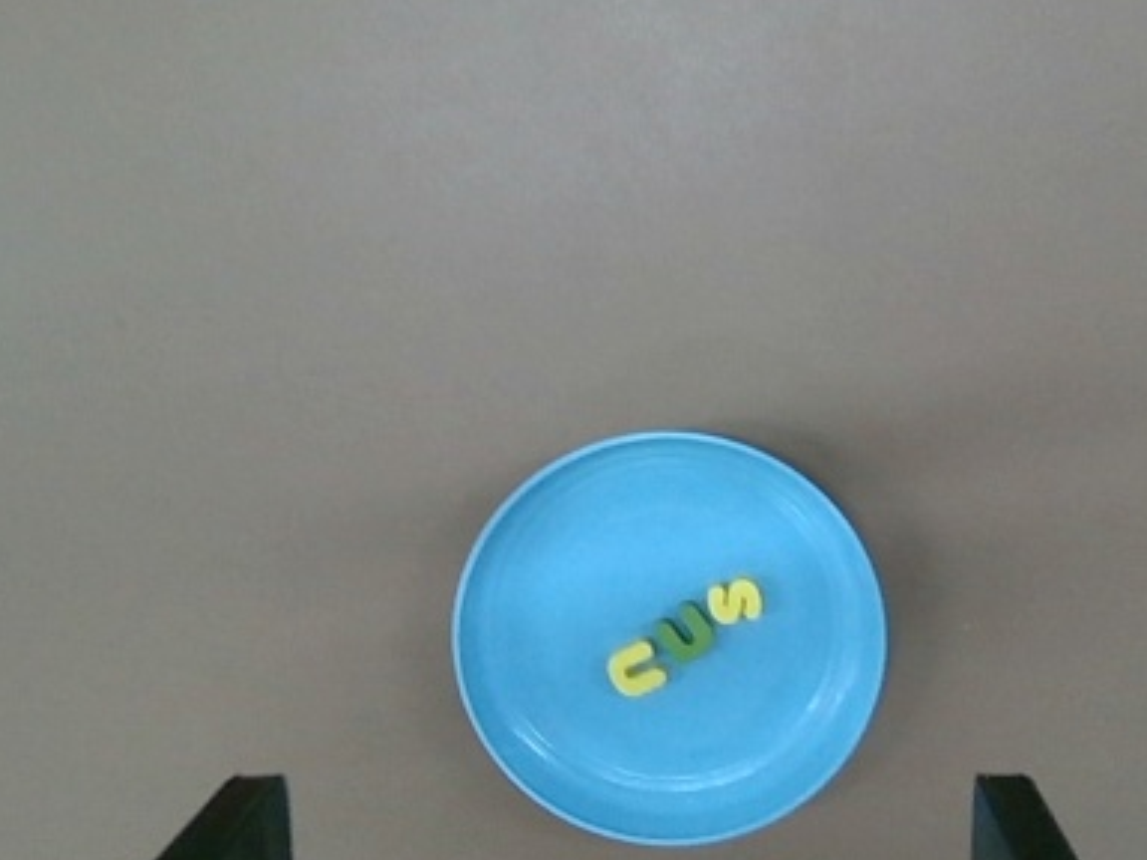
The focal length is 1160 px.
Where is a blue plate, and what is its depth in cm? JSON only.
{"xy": [628, 536], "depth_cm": 54.2}
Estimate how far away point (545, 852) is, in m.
0.568
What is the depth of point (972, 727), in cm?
55.9
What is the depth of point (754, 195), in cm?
52.5
